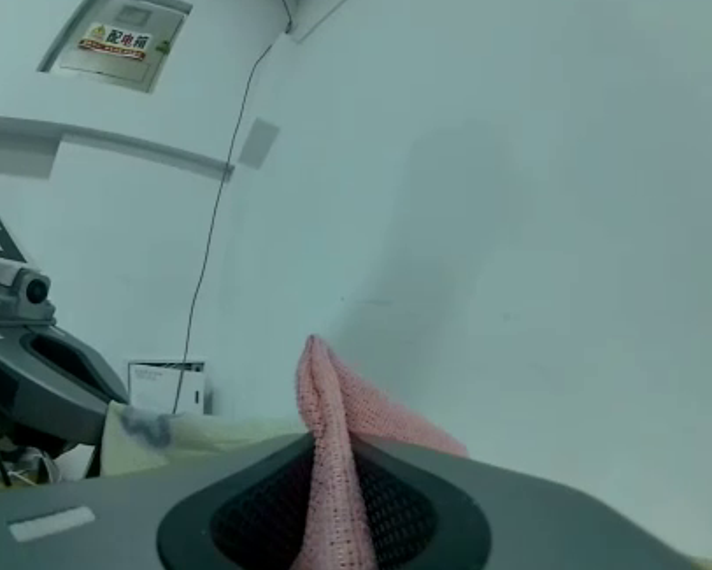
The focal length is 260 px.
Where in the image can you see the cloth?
[330, 449]

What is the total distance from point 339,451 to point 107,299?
107.2 cm

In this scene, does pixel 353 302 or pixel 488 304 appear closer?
pixel 488 304

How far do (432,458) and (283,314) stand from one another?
673mm

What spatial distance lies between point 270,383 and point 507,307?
636 mm

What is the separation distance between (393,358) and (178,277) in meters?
0.88

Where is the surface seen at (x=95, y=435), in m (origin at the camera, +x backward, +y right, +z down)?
(-0.084, -0.131, 0.075)

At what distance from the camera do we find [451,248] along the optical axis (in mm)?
403

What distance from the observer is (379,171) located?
54.0 cm

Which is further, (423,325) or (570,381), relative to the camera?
(423,325)

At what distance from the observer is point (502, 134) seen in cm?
36.0

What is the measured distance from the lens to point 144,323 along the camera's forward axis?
80.2cm

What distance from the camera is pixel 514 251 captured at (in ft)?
1.09

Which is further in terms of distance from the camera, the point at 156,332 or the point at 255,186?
the point at 255,186

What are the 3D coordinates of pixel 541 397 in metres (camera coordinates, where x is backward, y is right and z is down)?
(-0.277, 0.231, 0.133)

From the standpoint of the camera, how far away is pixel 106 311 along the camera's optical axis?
70.4 cm

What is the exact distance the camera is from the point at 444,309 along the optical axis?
0.40 metres

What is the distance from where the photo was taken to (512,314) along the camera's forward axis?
12.73 inches
